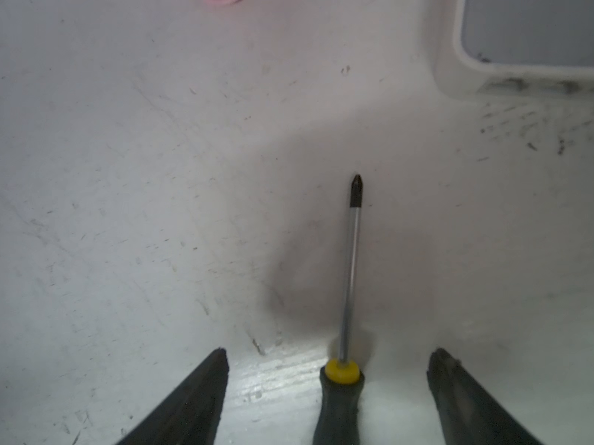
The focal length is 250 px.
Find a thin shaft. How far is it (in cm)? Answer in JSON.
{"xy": [357, 186], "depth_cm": 10.4}
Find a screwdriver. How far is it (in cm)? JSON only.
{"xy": [342, 376], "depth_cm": 10.1}
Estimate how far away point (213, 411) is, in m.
0.083
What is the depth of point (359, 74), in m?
0.104
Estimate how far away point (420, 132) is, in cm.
10.1
